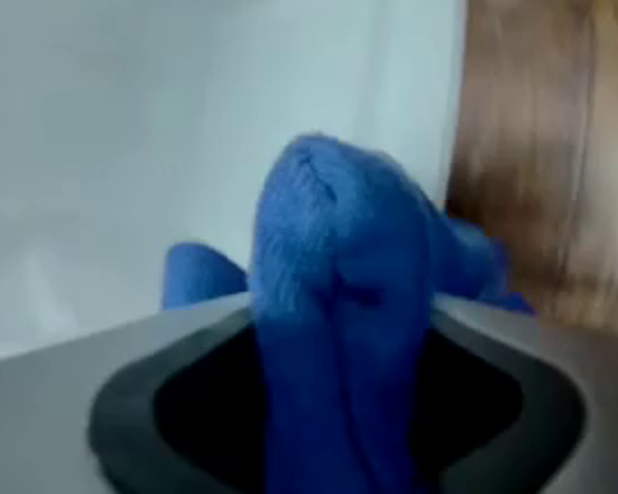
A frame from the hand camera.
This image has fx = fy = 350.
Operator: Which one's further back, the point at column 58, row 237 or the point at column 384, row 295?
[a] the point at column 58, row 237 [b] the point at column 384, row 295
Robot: [a]
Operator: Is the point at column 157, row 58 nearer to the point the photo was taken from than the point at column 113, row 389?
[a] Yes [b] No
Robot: [b]
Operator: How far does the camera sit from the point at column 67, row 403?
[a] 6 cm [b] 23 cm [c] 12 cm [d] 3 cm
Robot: [a]
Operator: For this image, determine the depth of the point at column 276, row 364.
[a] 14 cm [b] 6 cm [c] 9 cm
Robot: [c]
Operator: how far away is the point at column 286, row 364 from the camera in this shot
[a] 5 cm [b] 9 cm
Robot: [b]
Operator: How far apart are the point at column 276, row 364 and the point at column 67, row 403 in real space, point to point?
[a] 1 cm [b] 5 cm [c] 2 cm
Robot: [b]
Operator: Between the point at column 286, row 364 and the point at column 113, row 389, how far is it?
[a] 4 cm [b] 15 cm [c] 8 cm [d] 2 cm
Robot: [a]
